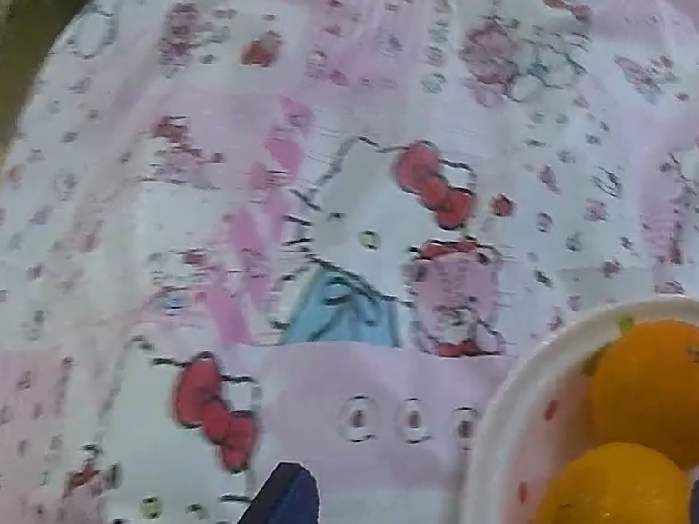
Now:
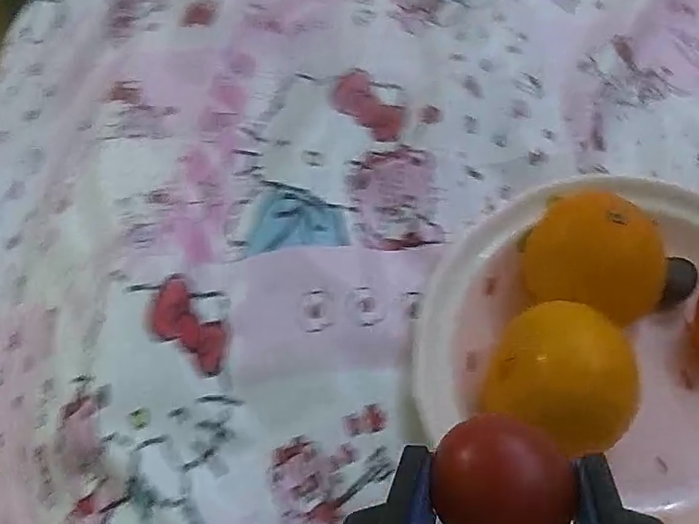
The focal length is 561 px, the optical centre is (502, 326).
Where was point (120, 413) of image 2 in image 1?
[130, 498]
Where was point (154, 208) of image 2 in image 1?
[189, 270]
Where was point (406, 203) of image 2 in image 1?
[466, 305]
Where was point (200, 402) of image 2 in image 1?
[220, 501]
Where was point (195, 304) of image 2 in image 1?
[225, 389]
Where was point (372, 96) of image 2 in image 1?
[439, 175]
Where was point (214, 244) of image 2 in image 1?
[252, 323]
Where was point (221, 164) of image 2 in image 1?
[268, 230]
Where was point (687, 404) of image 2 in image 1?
out of view
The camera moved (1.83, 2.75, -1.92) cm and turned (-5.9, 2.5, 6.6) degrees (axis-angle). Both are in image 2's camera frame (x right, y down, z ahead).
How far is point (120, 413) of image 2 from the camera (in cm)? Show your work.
Same point in image 1: (130, 498)
Lens distortion: too large to triangulate
Depth ≈ 19.1 cm
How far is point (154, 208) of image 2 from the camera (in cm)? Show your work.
Same point in image 1: (189, 270)
Lens distortion: too large to triangulate
Depth ≈ 23.4 cm
